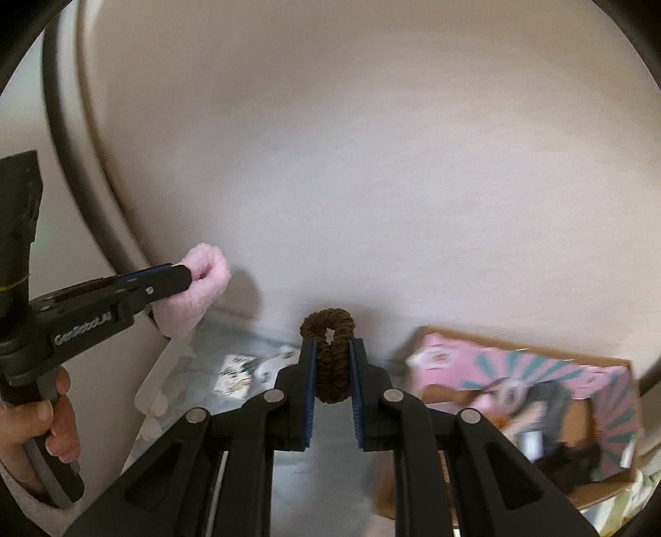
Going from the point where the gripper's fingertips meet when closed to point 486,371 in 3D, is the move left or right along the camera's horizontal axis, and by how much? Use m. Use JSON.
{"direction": "right", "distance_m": 0.162}

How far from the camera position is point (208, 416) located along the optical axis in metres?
0.063

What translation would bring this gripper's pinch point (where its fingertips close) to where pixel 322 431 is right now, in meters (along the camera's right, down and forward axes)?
(-0.010, 0.148, 0.136)

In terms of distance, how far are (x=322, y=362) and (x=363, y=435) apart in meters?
0.051

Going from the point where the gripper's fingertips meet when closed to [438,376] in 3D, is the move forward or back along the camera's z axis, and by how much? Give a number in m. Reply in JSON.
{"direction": "forward", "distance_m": 0.106}

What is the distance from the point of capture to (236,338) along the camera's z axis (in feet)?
1.169

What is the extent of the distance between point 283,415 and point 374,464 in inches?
9.78

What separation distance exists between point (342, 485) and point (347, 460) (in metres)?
0.034

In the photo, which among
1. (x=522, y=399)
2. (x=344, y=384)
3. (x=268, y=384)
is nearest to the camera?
(x=344, y=384)

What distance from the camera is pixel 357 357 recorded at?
0.335ft

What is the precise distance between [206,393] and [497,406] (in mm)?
353

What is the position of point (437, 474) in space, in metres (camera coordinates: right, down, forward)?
(0.025, 0.046, 0.042)

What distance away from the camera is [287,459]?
23.6 cm

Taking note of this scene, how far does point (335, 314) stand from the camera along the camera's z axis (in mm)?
140

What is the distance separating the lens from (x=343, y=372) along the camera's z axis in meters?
0.108

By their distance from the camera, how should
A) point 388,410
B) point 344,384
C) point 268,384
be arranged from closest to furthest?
1. point 388,410
2. point 344,384
3. point 268,384

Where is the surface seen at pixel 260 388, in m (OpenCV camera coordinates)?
(-0.089, 0.142, 0.297)

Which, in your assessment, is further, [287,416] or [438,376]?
[438,376]

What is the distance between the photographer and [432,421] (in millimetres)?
65

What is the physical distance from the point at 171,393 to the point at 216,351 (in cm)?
9.7

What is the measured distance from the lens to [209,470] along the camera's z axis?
0.050 metres

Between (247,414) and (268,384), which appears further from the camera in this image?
(268,384)

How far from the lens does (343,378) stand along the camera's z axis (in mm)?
107

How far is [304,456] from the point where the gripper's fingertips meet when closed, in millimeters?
205

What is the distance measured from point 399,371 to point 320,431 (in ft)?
0.427

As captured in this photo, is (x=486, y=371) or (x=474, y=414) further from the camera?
(x=486, y=371)

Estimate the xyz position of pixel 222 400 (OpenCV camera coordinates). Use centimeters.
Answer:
(-14.0, 16.0, 28.5)
